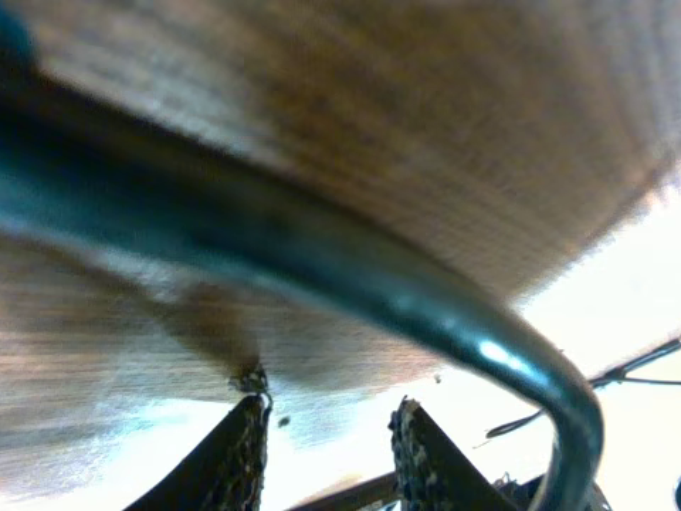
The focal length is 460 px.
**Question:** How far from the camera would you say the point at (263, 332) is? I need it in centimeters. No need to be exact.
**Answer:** 7 centimeters from the camera.

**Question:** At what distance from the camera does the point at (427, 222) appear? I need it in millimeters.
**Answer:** Looks like 63 millimeters.

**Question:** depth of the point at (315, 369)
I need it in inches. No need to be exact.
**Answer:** Close to 4 inches.

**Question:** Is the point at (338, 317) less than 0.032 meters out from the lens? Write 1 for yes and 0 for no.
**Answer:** 0

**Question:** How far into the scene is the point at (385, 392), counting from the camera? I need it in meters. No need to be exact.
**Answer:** It's about 0.14 meters away.

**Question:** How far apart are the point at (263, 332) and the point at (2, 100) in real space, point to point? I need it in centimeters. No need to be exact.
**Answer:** I'd say 5 centimeters.

